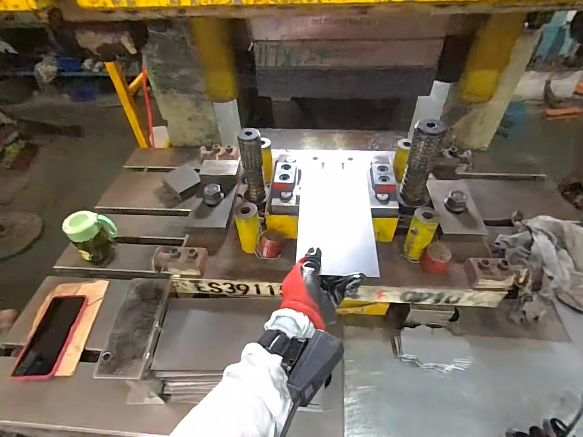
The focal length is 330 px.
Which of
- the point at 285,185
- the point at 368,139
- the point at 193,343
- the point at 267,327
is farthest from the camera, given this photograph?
the point at 368,139

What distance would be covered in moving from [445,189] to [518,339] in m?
0.314

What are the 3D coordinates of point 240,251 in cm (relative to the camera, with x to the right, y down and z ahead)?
(-9.8, 6.2, 63.5)

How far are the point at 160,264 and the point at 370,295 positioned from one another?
0.369 m

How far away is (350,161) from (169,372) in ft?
1.615

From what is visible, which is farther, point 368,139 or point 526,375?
point 368,139

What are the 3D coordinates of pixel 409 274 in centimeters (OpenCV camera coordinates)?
(20.8, 9.9, 58.5)

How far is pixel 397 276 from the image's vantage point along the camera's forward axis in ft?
1.918

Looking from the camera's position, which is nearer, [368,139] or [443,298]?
[443,298]

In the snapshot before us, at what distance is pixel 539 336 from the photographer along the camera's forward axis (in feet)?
2.042

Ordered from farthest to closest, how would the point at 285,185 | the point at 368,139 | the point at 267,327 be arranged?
the point at 368,139 > the point at 285,185 > the point at 267,327

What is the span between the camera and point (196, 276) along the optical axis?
1.897 feet

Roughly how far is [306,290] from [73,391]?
0.532 metres

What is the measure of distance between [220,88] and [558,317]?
744 mm

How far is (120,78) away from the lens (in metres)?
1.097

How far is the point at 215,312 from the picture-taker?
1.958ft

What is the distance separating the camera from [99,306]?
0.702m

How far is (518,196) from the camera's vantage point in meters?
0.964

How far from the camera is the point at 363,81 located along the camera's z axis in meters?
0.429

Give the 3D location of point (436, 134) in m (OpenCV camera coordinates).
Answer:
(0.229, -0.133, 0.526)

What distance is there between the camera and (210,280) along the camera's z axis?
0.592 metres

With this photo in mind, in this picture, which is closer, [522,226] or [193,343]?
[193,343]

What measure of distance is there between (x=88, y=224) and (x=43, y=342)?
242 mm
